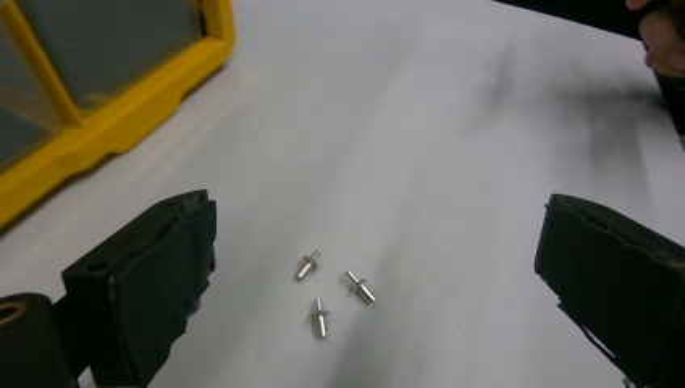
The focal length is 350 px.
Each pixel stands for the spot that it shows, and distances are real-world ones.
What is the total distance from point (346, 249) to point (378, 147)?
86mm

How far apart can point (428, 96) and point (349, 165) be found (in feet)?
0.365

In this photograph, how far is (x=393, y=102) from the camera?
0.280 metres

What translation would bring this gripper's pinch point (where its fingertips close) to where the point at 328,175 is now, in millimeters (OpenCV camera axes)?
(-18, -19, 107)

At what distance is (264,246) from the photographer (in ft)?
0.597

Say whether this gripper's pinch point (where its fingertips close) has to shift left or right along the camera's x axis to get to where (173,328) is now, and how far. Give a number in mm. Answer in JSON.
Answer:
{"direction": "left", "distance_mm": 45}

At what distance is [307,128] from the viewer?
9.74 inches

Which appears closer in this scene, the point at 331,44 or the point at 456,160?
the point at 456,160

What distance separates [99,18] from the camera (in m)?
0.182

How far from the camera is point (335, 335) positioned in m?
0.157

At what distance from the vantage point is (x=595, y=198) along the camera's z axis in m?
0.236

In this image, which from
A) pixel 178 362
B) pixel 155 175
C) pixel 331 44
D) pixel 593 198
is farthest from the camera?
pixel 331 44

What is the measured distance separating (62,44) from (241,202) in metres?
0.115

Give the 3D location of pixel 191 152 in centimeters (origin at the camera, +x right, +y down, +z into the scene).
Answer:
(-9.4, -2.6, 21.8)

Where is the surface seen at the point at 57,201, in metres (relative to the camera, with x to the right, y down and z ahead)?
(-0.151, 0.004, 0.184)

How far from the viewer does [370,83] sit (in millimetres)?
294

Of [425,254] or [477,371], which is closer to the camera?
[477,371]

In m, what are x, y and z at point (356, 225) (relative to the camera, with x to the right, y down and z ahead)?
(0.008, 0.017, 0.198)

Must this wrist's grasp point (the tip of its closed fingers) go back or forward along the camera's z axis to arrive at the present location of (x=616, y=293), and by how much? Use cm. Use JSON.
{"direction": "back", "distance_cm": 4.4}

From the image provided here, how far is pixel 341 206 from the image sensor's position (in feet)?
0.675

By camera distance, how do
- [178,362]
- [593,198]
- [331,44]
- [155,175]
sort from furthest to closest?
[331,44], [593,198], [155,175], [178,362]

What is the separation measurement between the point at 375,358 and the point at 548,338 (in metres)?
0.086

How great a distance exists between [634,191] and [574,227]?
22.5cm

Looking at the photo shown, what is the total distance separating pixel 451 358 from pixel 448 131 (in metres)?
0.164

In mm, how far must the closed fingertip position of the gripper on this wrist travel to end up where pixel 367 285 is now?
73

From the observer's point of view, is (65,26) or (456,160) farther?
(456,160)

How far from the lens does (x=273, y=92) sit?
27.0 cm
